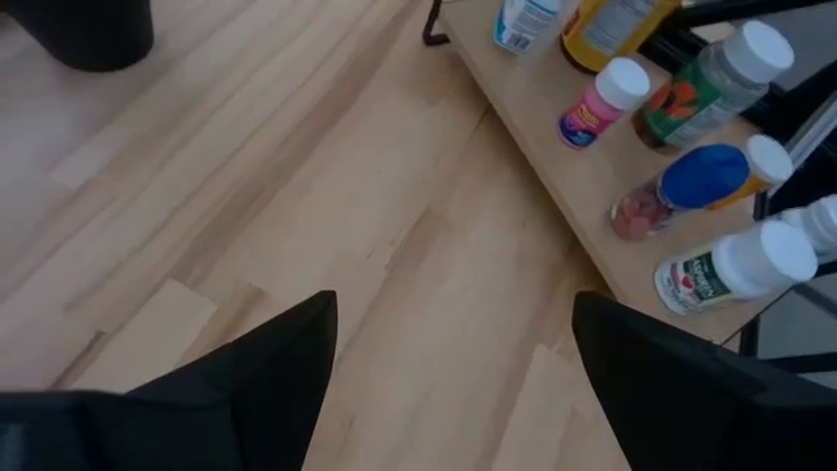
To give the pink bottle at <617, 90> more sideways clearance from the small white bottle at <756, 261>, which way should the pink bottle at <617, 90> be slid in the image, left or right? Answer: left
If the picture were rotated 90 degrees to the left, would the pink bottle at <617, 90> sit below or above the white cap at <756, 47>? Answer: below
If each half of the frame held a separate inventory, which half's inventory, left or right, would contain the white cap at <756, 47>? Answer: right
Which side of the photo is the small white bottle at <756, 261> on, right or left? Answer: right
